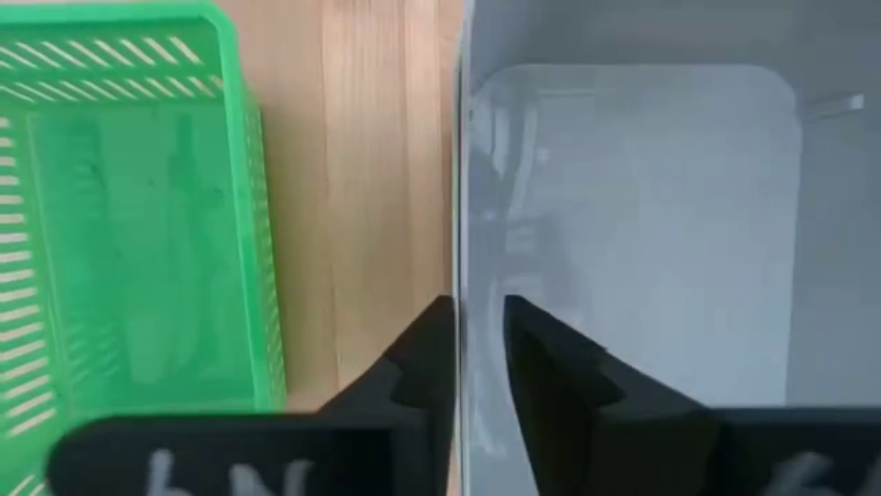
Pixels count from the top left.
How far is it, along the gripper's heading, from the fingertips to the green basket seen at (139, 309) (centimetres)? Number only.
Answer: 5.5
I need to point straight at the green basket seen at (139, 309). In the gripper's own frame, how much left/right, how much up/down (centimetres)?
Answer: 12.6 left and 2.5 down
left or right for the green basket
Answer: left
